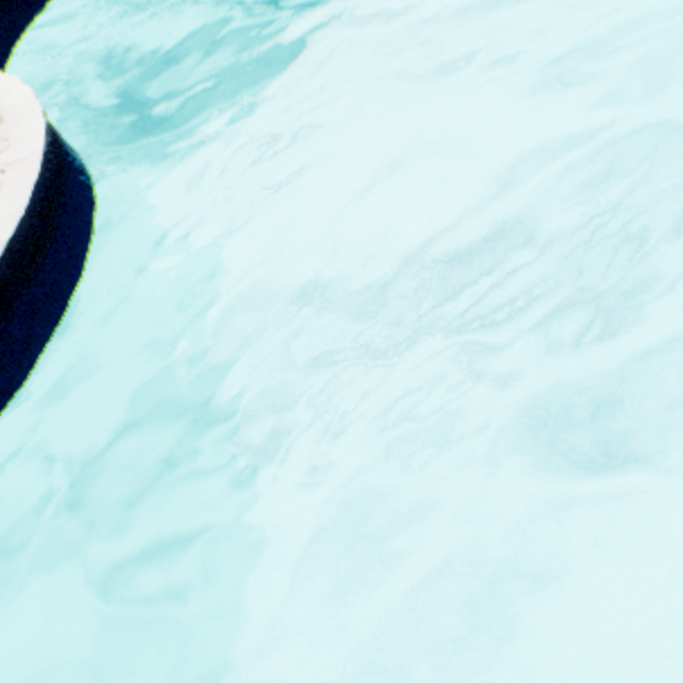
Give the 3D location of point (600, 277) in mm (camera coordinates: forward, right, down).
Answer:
(6019, 2221, -549)

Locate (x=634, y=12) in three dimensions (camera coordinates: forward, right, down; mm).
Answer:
(7779, 3268, -3651)

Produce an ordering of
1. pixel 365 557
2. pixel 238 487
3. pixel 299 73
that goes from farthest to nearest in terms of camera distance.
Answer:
pixel 299 73 > pixel 238 487 > pixel 365 557

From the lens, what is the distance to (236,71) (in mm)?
10524

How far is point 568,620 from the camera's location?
4639 millimetres

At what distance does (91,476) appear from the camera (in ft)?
19.3

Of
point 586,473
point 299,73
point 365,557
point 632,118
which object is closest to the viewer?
point 586,473

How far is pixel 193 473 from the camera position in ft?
21.7

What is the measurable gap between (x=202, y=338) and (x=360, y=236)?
1.91 meters

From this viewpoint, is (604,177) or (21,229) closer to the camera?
(21,229)

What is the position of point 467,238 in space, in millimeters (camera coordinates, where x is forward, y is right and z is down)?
(6885, 1228, -991)

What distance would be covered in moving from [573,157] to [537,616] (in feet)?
14.3

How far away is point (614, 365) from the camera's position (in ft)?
18.1

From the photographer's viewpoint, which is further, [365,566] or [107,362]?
[107,362]

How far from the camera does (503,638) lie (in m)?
4.75

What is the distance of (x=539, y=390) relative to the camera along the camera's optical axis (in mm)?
5659

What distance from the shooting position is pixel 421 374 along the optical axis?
621 centimetres

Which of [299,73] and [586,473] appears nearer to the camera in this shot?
[586,473]

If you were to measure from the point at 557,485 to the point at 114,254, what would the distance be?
403 centimetres

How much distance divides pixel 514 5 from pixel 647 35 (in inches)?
74.9

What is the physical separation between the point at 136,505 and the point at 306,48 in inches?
267

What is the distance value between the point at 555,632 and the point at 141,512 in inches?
141

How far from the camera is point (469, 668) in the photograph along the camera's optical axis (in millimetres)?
4734
